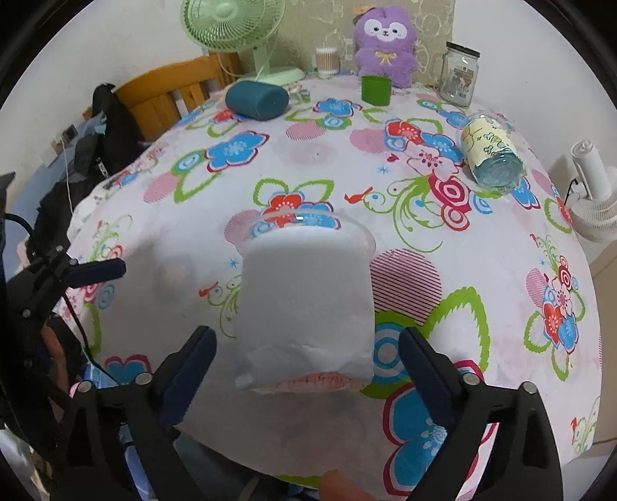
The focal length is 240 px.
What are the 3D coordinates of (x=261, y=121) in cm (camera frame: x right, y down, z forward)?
(-6.9, -21.5, 31.1)

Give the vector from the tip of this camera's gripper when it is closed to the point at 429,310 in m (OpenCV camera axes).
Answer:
(0.082, -0.004, 0.015)

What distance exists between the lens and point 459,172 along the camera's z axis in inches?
8.55

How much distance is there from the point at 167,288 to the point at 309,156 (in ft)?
0.640

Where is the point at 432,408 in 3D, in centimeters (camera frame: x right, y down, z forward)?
(4.9, 5.7, 7.0)

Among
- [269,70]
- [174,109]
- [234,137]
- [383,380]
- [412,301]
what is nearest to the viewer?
[383,380]

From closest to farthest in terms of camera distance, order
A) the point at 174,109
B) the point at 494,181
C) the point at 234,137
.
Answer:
the point at 494,181 → the point at 234,137 → the point at 174,109

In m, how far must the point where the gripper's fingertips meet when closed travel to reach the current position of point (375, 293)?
0.055

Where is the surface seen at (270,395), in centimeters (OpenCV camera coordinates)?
(-2.2, 8.0, 12.6)

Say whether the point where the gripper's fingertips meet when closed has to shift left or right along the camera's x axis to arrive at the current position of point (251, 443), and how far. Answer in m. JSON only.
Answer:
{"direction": "left", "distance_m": 0.034}

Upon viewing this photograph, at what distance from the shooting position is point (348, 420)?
4.51 inches

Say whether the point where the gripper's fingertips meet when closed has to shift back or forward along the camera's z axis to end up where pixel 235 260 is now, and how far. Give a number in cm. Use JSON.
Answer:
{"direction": "forward", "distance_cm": 5.1}

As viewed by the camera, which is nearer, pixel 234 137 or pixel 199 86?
pixel 234 137

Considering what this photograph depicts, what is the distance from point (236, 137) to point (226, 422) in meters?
0.328

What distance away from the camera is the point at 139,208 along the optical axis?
236 millimetres

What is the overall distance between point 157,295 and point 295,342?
14.6 cm

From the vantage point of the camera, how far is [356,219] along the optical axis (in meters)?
0.189

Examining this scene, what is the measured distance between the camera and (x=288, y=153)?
0.823 ft

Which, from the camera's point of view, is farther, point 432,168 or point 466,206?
point 432,168

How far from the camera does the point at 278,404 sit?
12.3 cm

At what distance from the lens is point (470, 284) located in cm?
14.9

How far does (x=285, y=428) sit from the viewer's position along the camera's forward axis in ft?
0.377

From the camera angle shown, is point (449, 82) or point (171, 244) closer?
point (171, 244)

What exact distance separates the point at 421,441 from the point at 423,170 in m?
0.246

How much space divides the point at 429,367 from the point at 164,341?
17.1cm

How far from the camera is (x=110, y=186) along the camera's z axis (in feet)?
0.982

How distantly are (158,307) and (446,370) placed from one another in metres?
0.196
